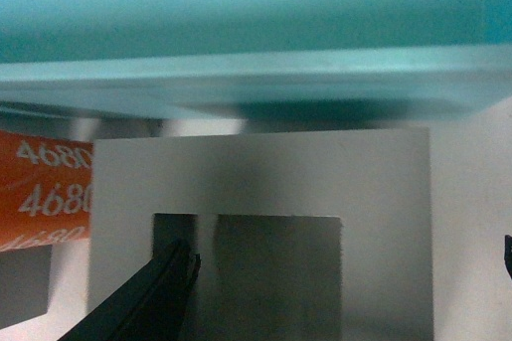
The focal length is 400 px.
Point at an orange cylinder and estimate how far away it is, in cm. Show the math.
Pixel: (37, 178)
Endpoints: (38, 137), (38, 245)
Size in pixels = 245 − 137 = 108 px
True size ≈ 4.2 cm
Depth = focal length × true size ÷ size in pixels = 400 × 4.2 ÷ 108 = 15.6 cm
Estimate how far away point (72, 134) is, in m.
0.214
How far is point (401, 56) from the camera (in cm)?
7.0
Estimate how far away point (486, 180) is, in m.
0.158
